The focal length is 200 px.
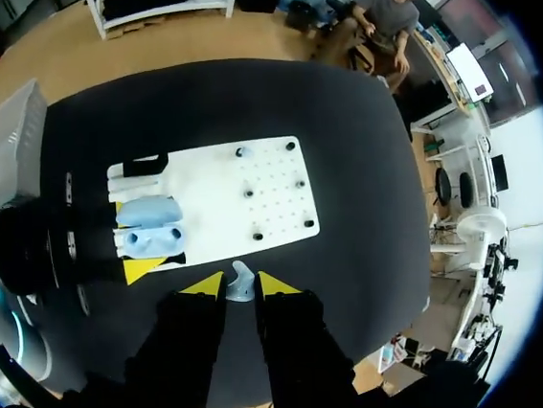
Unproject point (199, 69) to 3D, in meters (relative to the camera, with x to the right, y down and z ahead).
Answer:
(-0.122, -0.244, 0.290)

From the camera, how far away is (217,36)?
113.7 centimetres

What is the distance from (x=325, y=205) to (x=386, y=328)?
1.144ft

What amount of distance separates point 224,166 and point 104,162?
0.189 m

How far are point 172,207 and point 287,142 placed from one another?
0.755ft

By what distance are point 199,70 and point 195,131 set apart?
13.4 cm

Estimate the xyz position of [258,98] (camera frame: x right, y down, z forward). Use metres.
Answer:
(-0.019, -0.181, 0.314)

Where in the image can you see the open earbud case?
(149, 227)

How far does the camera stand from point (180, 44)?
1041mm

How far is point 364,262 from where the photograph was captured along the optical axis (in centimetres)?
34.2

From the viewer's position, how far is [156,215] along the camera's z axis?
0.399ft

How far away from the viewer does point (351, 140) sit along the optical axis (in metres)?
0.366

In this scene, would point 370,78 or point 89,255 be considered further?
point 370,78

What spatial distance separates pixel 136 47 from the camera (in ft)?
3.040

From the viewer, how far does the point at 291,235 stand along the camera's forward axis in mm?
296

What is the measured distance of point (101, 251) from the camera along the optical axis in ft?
0.681

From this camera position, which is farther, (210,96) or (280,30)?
(280,30)

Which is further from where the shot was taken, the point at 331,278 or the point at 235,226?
the point at 331,278
